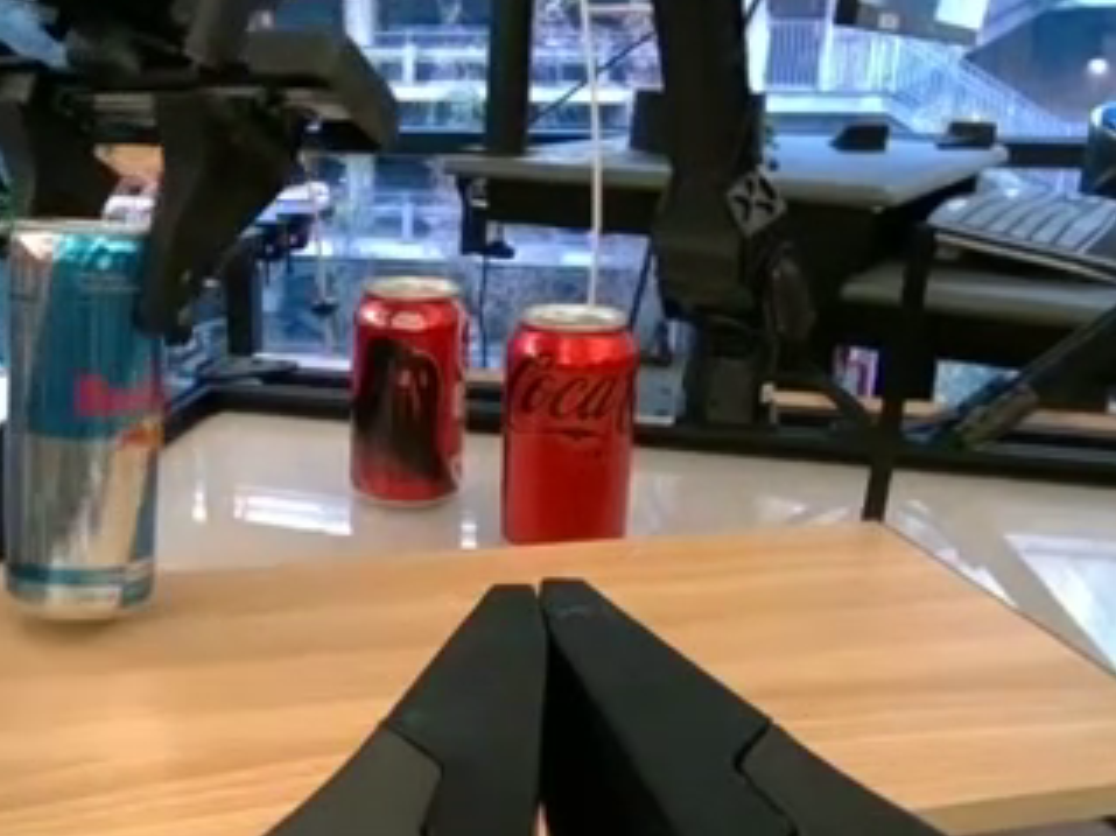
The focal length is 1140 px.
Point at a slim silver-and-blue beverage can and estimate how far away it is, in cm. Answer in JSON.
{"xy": [82, 421], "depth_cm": 37.1}
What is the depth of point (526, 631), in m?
0.094
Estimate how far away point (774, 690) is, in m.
0.362
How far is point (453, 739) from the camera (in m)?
0.073
